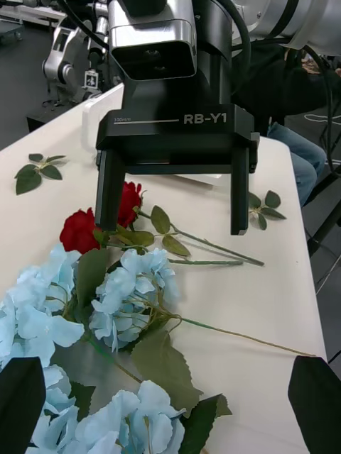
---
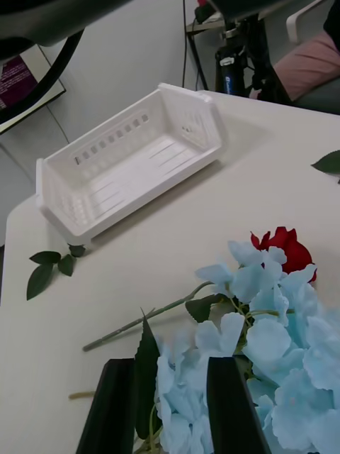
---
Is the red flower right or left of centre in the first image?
left
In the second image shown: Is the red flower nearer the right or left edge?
right
